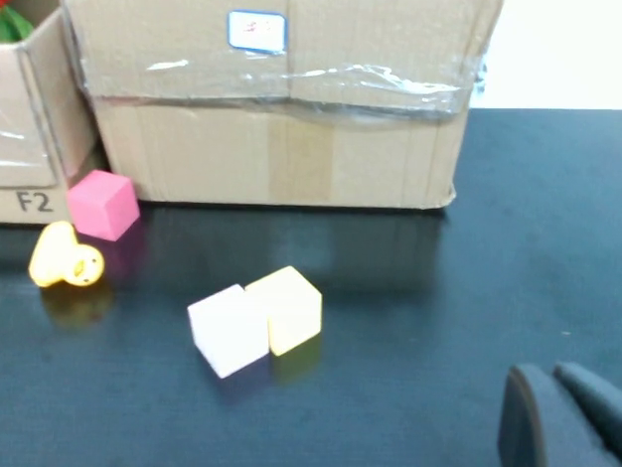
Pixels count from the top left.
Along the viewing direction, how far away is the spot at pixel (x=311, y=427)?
34.6 centimeters
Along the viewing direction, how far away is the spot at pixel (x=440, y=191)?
49.6 centimeters
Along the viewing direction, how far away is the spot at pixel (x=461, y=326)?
40.9 centimeters
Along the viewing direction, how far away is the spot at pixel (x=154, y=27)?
40.8 centimeters
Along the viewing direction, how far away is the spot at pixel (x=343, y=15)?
39.6 centimeters
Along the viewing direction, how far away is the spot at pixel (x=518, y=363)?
38.5 centimeters
